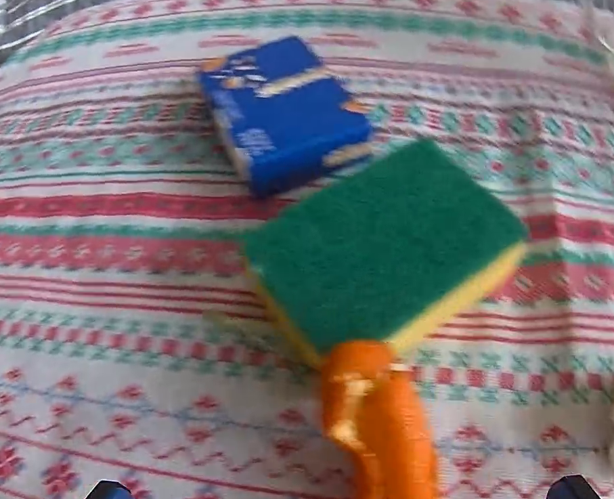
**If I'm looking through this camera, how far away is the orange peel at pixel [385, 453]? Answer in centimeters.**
12.8 centimeters.

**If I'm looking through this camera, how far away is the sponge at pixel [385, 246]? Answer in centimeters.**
16.1 centimeters.

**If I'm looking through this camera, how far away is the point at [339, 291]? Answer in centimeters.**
15.3 centimeters.

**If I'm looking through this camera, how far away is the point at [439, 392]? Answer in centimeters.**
15.9 centimeters.

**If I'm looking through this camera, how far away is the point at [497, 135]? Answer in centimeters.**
23.3 centimeters.

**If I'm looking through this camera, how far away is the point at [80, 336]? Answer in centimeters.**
18.5 centimeters.

